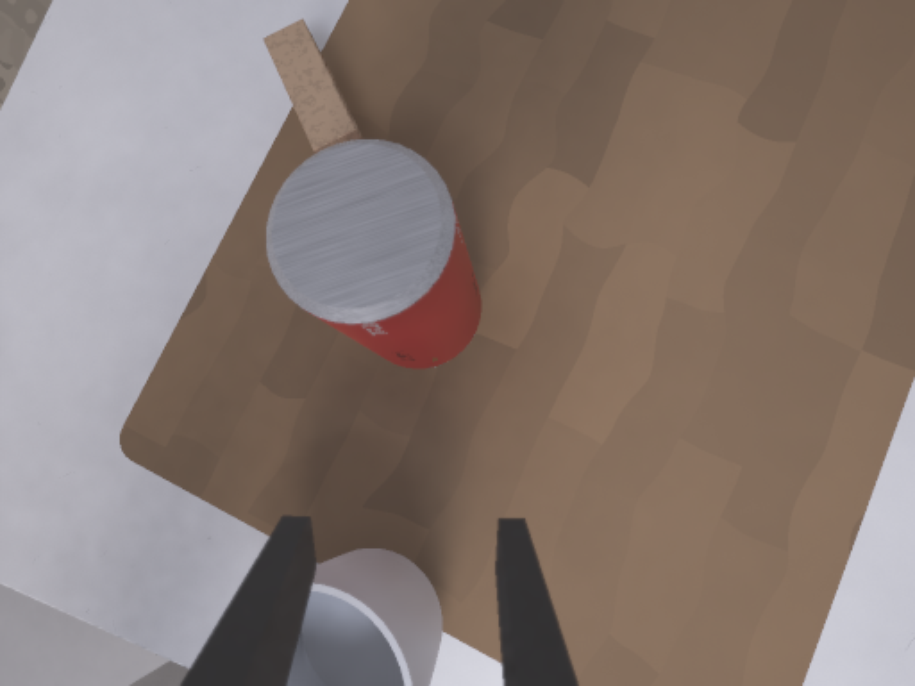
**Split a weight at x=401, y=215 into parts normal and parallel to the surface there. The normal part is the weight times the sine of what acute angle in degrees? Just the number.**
90

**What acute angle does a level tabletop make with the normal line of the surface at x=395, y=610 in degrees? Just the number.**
2

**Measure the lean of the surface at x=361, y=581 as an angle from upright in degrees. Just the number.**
2

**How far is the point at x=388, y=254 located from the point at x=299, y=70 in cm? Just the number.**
16.3

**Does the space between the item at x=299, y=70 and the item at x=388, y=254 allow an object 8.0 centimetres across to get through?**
Nope

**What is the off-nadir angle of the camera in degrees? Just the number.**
12

